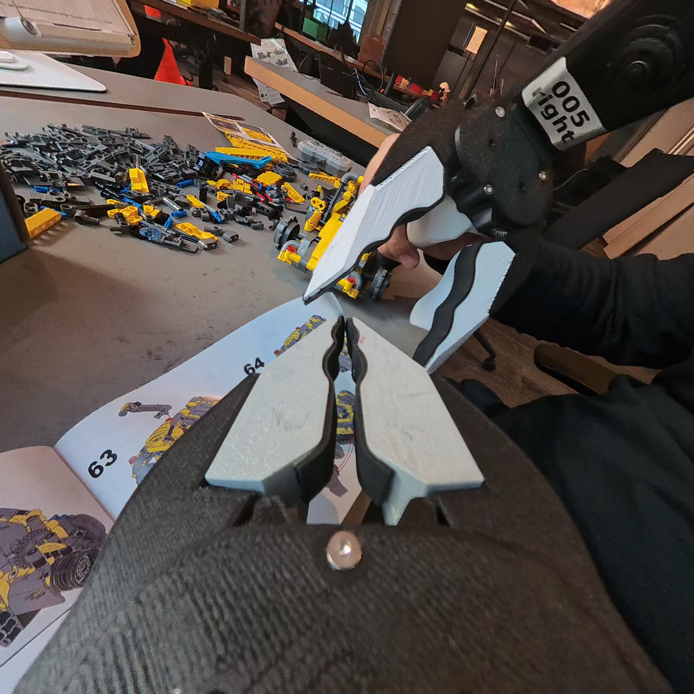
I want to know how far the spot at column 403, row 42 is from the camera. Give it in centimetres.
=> 106 cm
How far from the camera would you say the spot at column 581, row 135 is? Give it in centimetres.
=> 15 cm
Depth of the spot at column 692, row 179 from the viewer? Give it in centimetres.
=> 429 cm
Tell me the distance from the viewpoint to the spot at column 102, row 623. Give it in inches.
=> 2 in
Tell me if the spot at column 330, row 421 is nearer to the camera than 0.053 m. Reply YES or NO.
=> NO
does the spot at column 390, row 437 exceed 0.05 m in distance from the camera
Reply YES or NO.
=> YES
